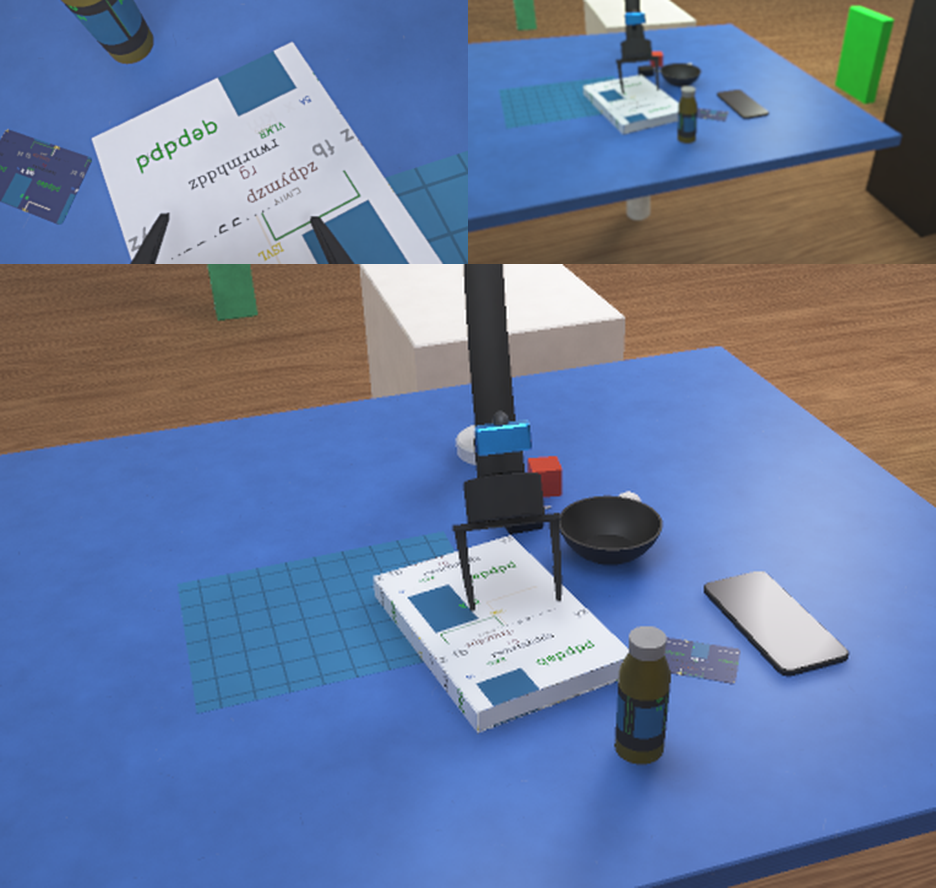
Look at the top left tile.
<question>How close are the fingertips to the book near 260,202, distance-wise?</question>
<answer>I estimate 0.026 meters.</answer>
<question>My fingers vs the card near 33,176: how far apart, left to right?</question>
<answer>Estimate: 0.163 meters to the left.</answer>
